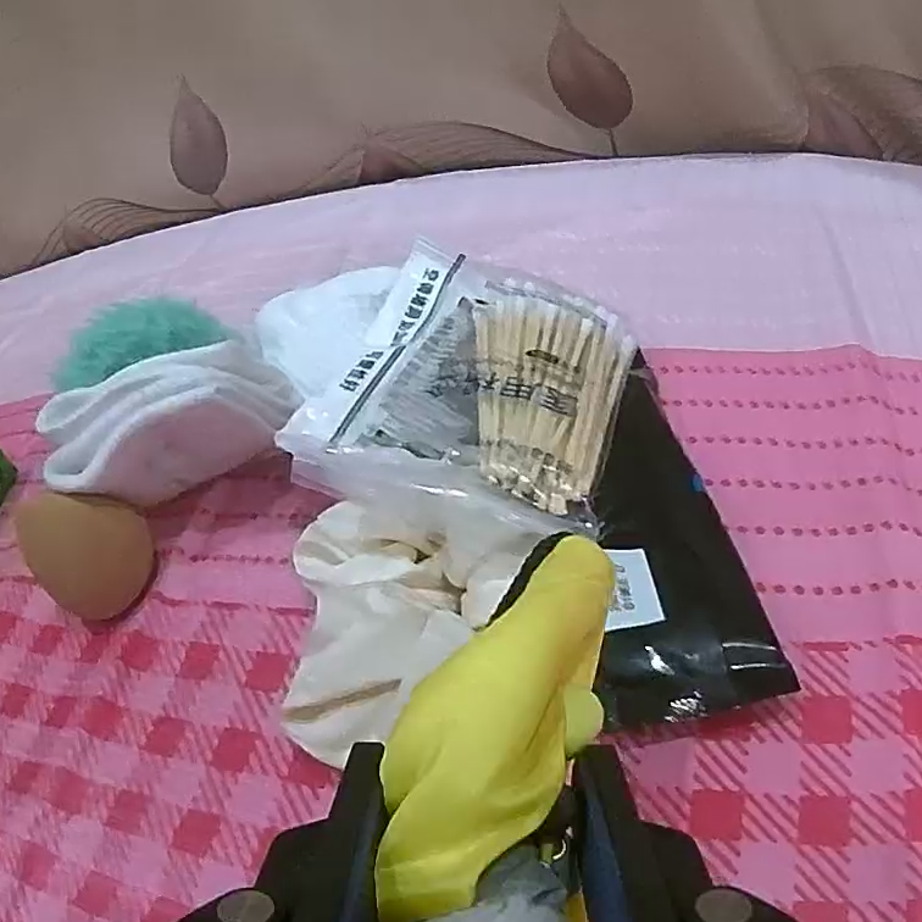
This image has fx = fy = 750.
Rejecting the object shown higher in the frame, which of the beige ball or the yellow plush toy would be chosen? the yellow plush toy
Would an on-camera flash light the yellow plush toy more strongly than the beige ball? yes
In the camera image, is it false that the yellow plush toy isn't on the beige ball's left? no
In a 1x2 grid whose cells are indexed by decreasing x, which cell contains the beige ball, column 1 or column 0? column 1
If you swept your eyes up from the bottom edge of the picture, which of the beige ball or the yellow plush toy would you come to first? the yellow plush toy
